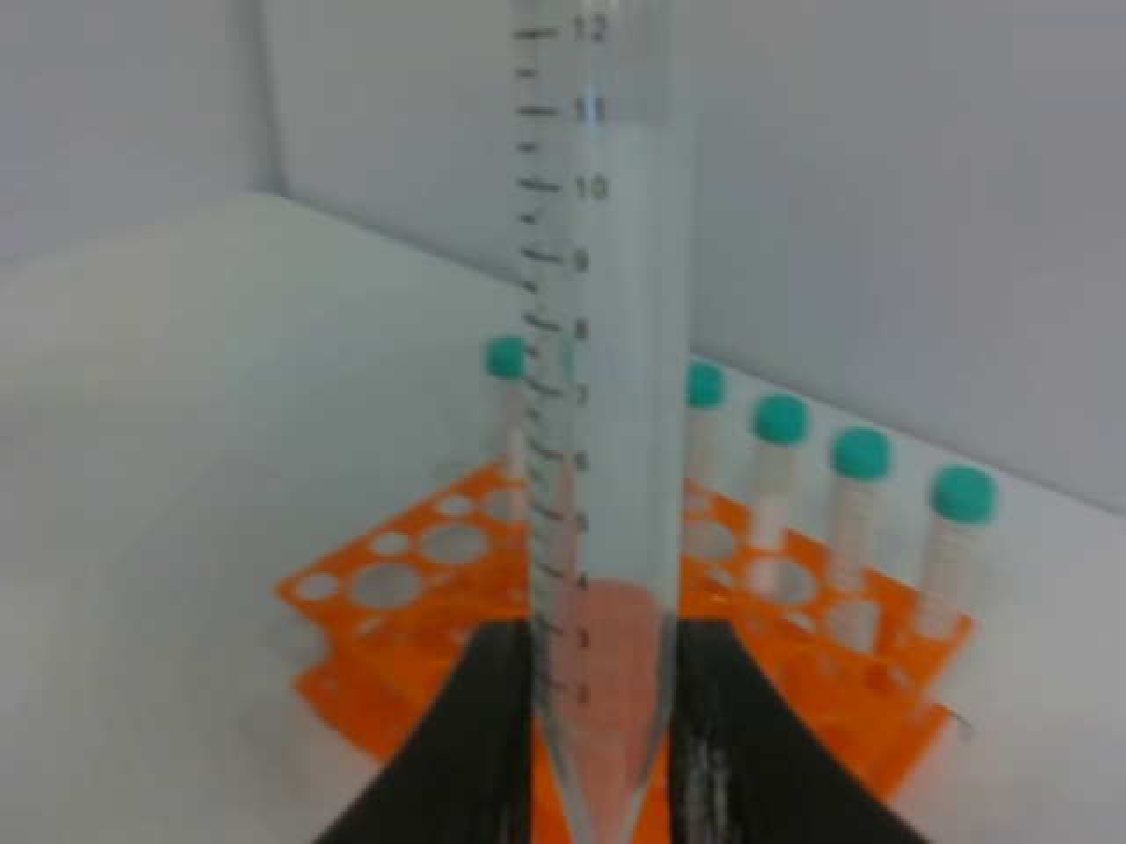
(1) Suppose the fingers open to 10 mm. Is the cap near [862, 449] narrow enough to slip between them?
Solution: no
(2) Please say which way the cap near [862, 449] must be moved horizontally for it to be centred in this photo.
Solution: left
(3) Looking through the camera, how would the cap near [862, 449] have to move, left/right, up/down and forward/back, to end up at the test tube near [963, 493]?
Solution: 31 mm to the right, 16 mm down and 25 mm back
